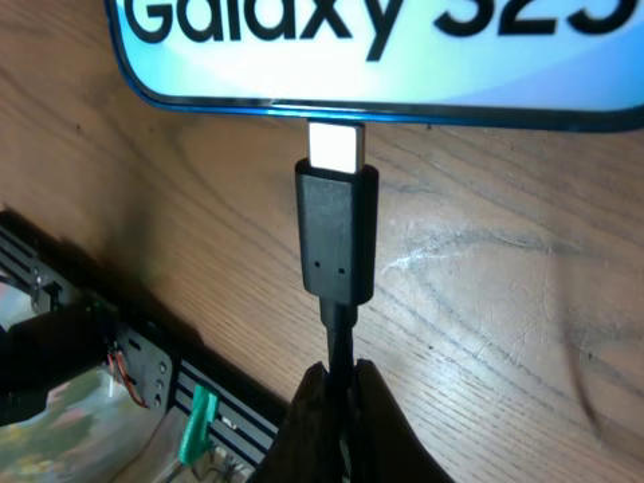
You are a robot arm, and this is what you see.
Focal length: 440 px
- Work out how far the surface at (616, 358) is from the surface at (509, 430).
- 74 millimetres.
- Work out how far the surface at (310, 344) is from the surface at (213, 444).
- 152 millimetres.
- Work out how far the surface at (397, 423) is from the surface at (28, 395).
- 359 millimetres.
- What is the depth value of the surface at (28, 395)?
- 328 millimetres.
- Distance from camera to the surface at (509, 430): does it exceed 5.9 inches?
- Yes.
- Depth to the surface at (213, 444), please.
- 381 millimetres.
